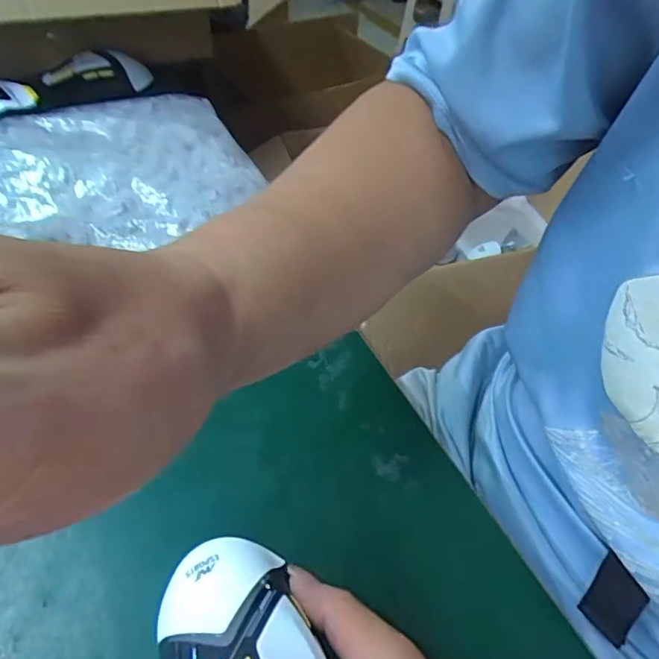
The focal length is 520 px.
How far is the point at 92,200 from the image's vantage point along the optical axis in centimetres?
42.0

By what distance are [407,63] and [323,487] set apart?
0.763 feet

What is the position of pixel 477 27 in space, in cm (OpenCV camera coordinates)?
(6.5, -13.2, 22.7)

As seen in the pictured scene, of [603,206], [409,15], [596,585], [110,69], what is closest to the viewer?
[603,206]

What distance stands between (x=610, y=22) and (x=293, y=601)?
266mm

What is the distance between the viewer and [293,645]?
0.696 feet

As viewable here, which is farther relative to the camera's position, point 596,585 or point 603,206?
point 596,585

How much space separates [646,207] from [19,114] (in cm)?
54.6

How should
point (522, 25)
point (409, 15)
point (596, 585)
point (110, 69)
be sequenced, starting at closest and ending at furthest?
1. point (522, 25)
2. point (596, 585)
3. point (110, 69)
4. point (409, 15)

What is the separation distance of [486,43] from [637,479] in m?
0.21

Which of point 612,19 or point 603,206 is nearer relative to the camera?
point 612,19

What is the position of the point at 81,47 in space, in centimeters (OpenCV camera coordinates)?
(-30.3, -34.5, 63.5)

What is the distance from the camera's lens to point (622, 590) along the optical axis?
9.85 inches

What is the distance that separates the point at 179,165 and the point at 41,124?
0.15 m

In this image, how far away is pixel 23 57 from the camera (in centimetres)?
64.1

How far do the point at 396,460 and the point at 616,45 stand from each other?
22.9 centimetres

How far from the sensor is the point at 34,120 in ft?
1.62

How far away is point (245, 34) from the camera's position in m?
1.12

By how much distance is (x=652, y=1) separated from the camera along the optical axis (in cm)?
18.2

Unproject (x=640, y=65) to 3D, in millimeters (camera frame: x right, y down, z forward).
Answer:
(119, -101, 199)

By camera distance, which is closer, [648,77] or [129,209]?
[648,77]

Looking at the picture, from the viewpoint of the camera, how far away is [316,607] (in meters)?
0.23

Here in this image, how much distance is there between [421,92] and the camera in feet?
0.82
